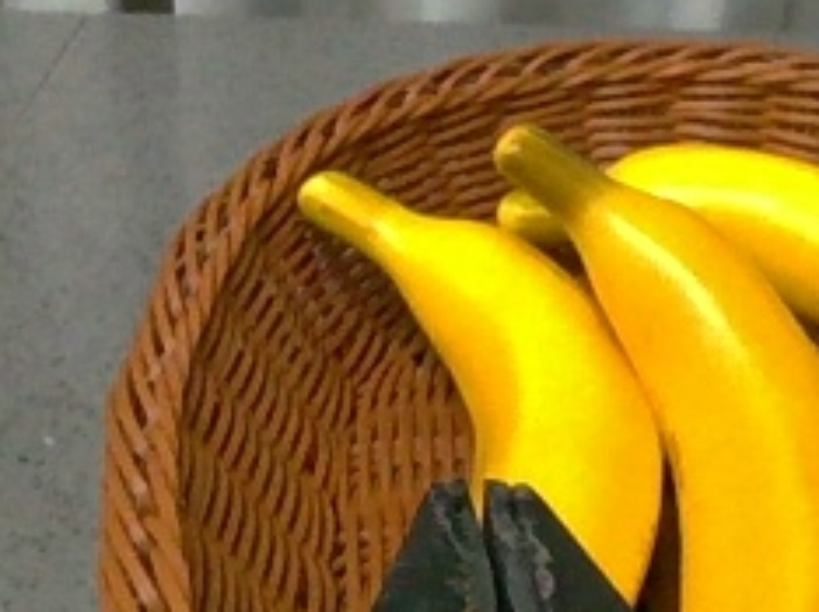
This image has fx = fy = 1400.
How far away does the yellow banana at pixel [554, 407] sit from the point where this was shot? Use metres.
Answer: 0.297 m or so.
